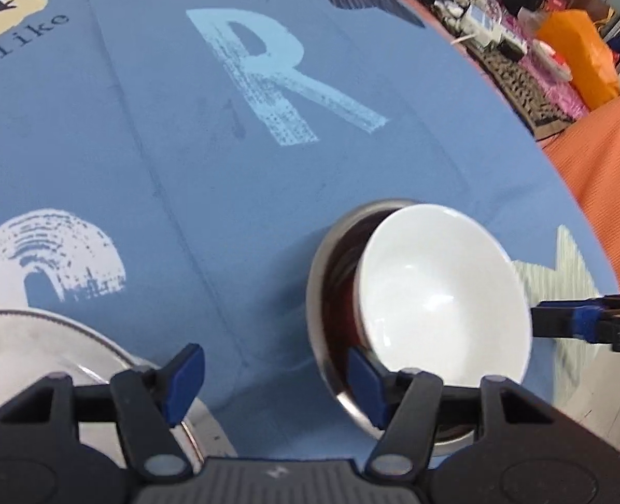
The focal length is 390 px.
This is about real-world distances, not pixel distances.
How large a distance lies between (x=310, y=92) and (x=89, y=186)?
196 mm

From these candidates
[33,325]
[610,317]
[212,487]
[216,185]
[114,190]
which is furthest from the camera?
[216,185]

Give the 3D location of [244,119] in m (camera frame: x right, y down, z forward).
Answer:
(-0.047, -0.099, 0.273)

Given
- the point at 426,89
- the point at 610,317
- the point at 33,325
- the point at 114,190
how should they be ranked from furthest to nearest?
1. the point at 426,89
2. the point at 114,190
3. the point at 610,317
4. the point at 33,325

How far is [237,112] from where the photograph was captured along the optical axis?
274mm

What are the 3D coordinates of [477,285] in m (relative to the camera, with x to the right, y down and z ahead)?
(0.093, 0.018, 0.201)

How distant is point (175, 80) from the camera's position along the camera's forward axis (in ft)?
0.888

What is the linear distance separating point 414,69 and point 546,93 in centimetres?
62.5

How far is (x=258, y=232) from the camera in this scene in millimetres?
236

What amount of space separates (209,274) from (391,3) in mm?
497

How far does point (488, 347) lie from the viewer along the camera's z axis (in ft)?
0.626

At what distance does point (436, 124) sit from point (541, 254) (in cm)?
16.5

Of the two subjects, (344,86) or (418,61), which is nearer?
(344,86)

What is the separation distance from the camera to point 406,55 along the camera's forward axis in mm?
405

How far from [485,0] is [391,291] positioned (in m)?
1.026

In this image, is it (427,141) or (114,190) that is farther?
(427,141)

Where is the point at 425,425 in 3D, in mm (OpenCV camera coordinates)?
(25, 36, 74)

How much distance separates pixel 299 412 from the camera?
0.196 m

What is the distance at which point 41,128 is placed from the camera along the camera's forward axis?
21.4cm

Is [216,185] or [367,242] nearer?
[367,242]

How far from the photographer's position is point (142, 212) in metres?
0.215

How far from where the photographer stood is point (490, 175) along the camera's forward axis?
0.352 m

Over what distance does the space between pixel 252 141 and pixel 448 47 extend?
14.58 inches
